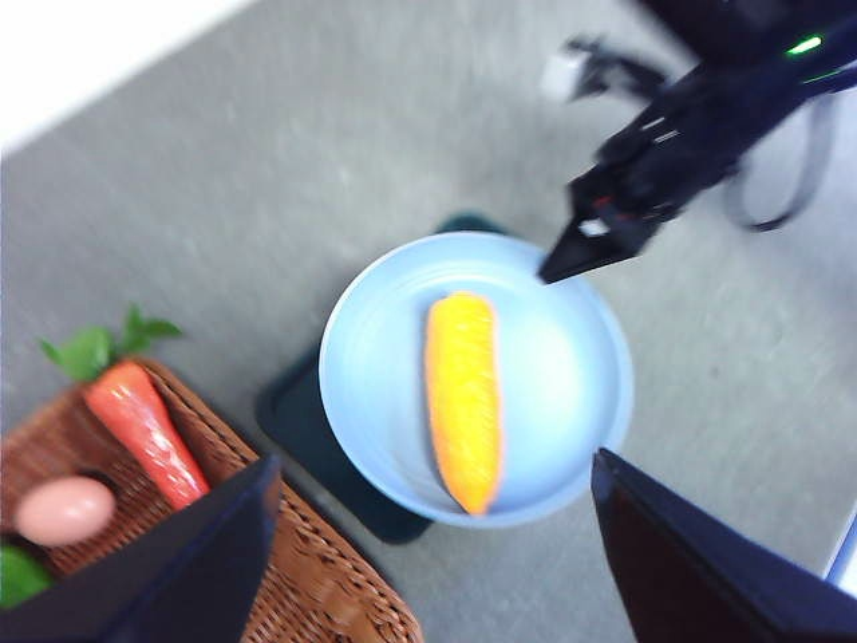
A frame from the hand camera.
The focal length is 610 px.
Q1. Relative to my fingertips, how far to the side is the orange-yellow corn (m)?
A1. 0.016 m to the right.

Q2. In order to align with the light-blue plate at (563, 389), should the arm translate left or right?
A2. Going by the photo, right.

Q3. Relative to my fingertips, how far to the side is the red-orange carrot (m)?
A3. My estimate is 0.194 m to the left.

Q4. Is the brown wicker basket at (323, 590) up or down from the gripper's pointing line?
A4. Go down.

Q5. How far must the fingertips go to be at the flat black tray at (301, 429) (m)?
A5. 0.361 m, roughly.

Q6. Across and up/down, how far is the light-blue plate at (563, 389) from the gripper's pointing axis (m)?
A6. Move 0.091 m to the right and 0.133 m down.

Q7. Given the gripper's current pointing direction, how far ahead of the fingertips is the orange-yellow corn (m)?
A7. Still 0.246 m.

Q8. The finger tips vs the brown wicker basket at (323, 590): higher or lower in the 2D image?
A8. The finger tips are higher in the 2D image.

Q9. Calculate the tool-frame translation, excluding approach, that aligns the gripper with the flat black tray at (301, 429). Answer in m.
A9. To line the gripper up with the flat black tray at (301, 429) in its own frame, it should move 0.105 m to the left and 0.168 m down.

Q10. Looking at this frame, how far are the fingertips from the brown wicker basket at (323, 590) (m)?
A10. The gap is 0.301 m.

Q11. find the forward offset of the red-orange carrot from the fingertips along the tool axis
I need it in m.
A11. 0.246 m or so.

